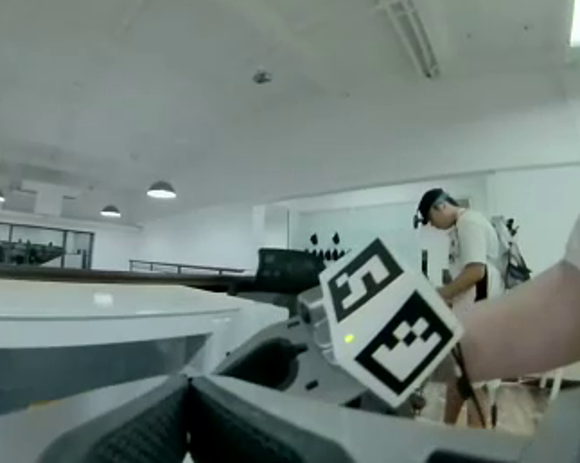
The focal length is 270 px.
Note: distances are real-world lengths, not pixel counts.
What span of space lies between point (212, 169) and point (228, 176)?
1.397 feet

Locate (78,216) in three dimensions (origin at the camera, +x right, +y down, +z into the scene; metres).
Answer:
(-4.550, -0.389, 4.689)

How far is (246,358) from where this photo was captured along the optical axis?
0.228 metres

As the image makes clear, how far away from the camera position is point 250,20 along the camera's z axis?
2476 millimetres

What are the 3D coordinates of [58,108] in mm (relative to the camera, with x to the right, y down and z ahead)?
(-3323, -1992, 2890)

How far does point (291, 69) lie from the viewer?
3.342 metres

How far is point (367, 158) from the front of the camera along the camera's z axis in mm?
3718

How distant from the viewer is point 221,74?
3.265 meters

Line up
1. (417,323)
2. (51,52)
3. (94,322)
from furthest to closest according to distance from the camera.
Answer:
(51,52) → (94,322) → (417,323)

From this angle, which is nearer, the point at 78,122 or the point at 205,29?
the point at 205,29

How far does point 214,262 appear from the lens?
5.122 meters

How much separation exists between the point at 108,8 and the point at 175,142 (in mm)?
2902

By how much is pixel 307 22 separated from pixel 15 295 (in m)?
3.367

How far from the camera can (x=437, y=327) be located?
15.9cm

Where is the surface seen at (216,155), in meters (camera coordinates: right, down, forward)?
(-1.325, -1.463, 4.903)

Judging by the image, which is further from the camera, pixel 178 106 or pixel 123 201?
pixel 123 201

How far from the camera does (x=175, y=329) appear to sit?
284 millimetres

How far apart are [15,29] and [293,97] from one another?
3743 mm

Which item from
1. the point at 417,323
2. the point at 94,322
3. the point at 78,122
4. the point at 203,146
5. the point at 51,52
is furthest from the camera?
the point at 203,146

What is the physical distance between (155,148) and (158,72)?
2.017 metres

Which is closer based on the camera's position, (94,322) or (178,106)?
(94,322)

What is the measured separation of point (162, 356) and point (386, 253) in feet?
1.267

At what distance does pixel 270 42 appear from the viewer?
2.839m
